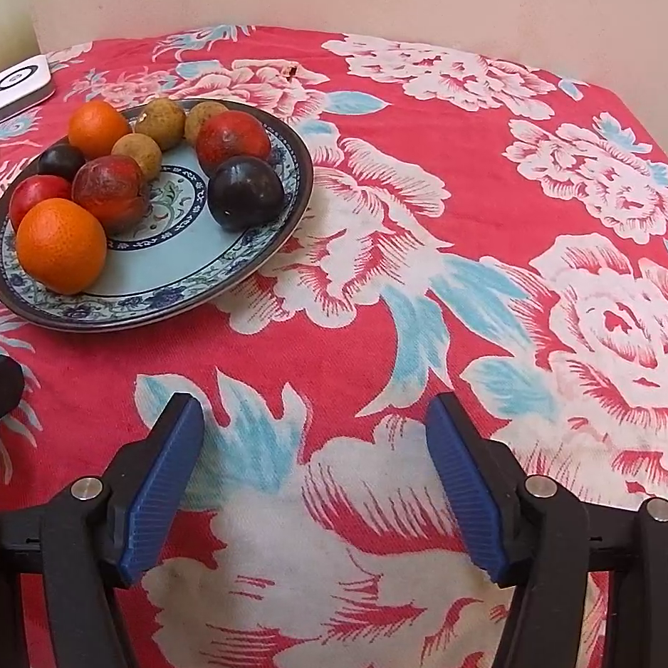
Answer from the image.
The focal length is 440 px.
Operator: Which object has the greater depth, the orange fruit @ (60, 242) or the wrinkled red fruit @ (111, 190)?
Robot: the wrinkled red fruit
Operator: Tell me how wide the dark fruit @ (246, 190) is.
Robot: roughly 1.1in
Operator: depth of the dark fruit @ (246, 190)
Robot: roughly 6.0in
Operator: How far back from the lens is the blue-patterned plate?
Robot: roughly 6.3in
